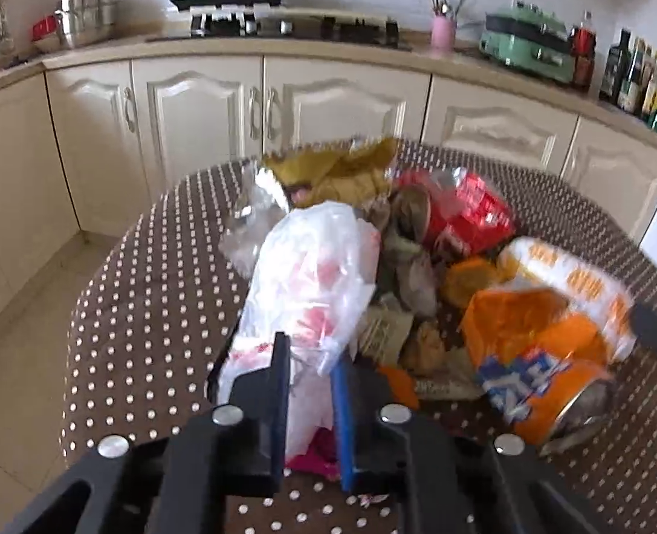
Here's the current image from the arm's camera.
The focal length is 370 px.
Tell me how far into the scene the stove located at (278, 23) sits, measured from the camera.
880 millimeters
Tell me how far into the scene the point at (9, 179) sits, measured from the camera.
849 millimeters
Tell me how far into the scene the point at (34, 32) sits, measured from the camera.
1061 millimeters
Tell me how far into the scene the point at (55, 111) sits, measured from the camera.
955 millimeters
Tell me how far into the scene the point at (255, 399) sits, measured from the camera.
87 millimeters
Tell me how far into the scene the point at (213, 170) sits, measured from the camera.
379 millimeters
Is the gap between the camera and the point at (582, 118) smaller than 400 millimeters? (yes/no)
No
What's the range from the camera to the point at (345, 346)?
124 millimeters
